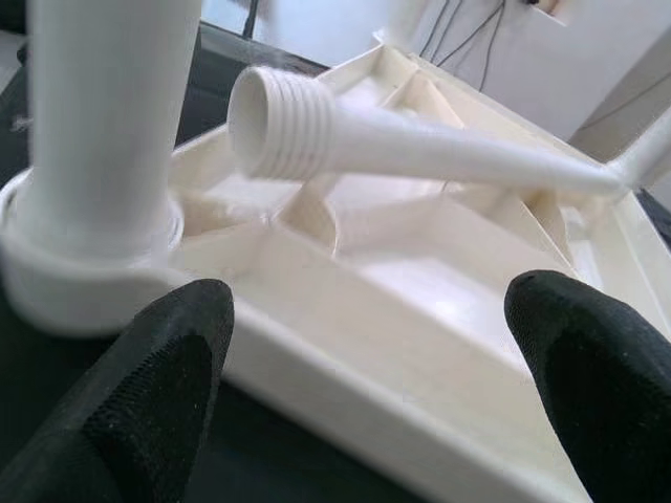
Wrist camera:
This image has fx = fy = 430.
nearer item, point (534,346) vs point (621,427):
point (621,427)
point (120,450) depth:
2.2 inches
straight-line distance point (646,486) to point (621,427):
0.3 inches
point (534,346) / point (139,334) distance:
3.0 inches
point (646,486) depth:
2.4 inches
